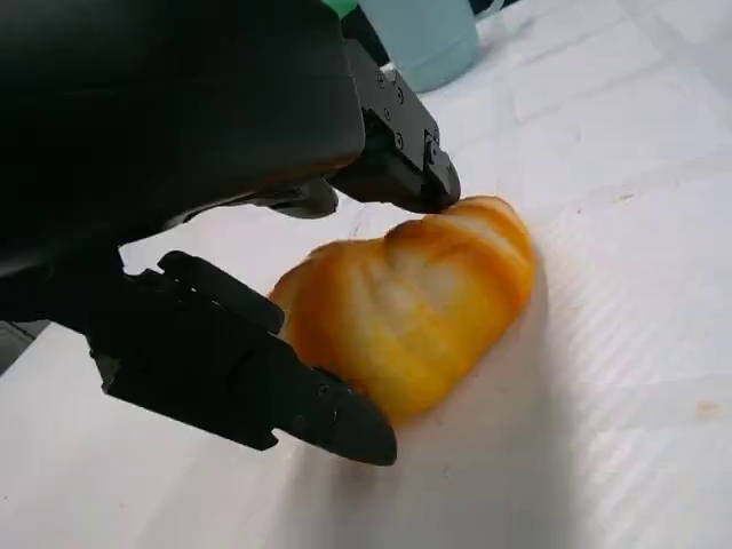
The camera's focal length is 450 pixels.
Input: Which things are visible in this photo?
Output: A black gripper, a golden-brown bread-like item, a pale blue-green cup-like container, part of a green object and a white surface.
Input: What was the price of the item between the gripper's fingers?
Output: The photo cannot show that.
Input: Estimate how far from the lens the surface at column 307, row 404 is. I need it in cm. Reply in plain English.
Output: Around 11.8 centimeters.
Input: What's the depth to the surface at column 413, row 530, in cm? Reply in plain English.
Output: Somewhere near 12.8 centimeters.
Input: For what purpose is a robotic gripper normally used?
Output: Grasping and moving objects.
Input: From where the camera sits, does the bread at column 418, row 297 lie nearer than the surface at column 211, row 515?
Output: yes
